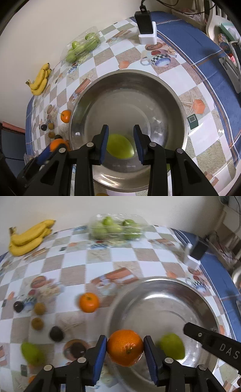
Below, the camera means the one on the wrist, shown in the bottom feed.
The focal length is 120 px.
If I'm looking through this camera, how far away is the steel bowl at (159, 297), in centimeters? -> Estimated at 23.5 cm.
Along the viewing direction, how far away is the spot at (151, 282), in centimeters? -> Around 22.2 cm.
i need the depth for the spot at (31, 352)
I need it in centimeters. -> Looks like 13.2 cm.
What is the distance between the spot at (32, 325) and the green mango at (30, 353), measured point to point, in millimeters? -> About 57 mm.
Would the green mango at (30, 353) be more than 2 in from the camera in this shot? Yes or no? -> yes
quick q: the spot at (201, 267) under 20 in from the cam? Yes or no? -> yes
